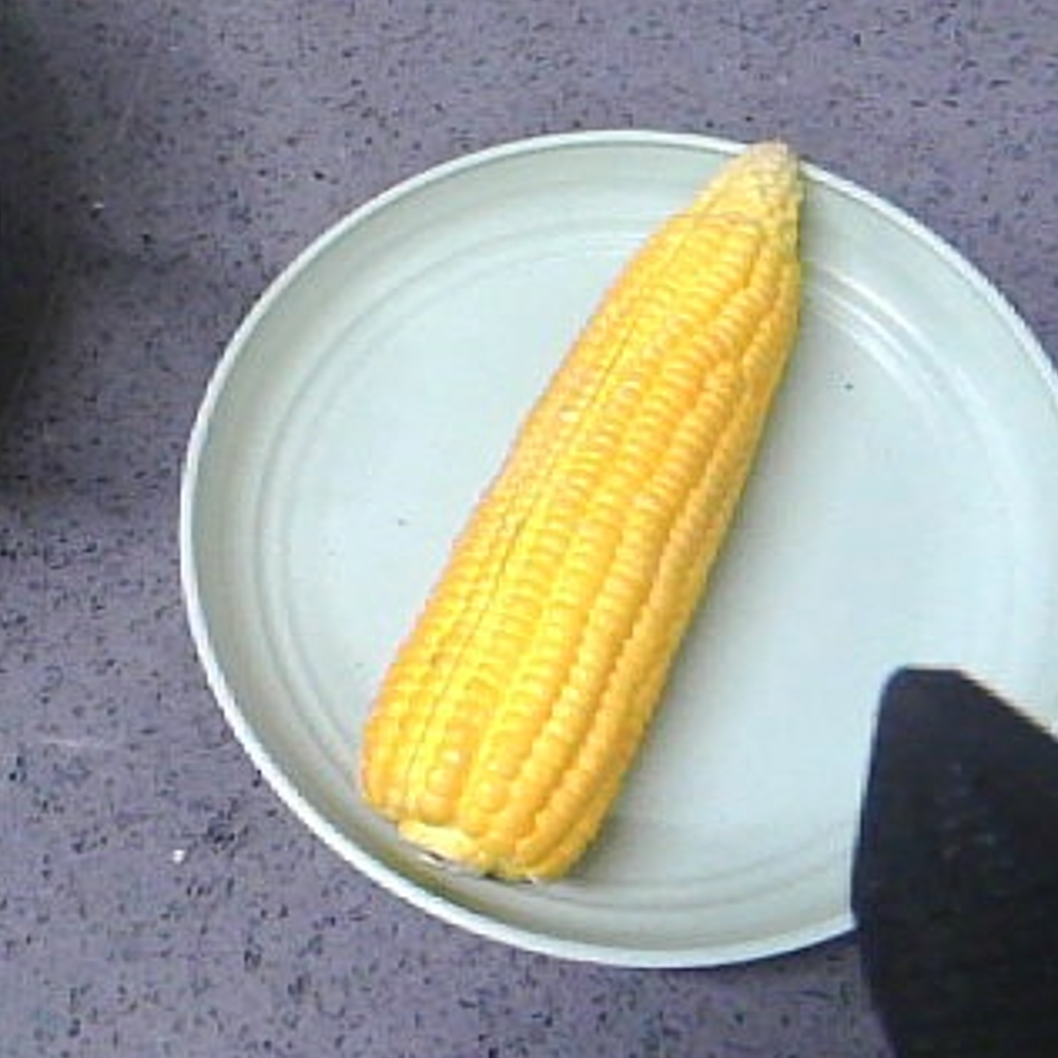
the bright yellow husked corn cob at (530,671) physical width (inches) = 1.8
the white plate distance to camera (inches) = 14.6
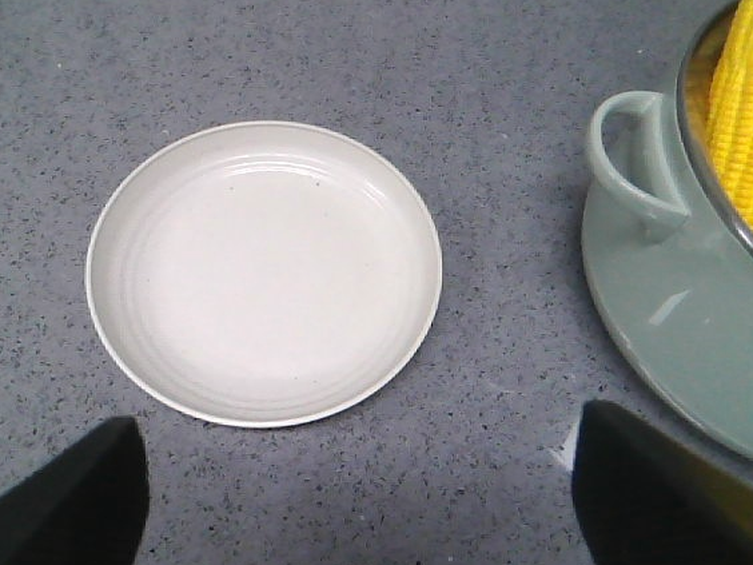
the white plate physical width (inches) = 7.6
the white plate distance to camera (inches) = 15.5
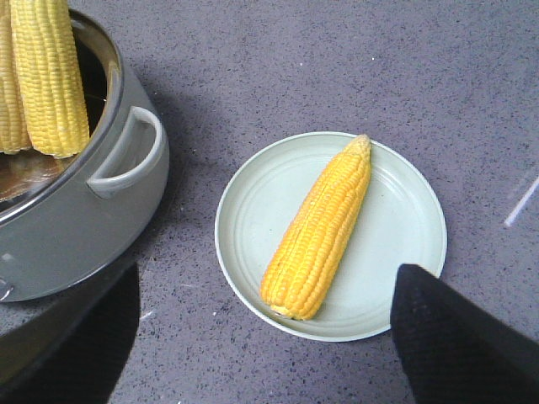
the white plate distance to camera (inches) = 14.8
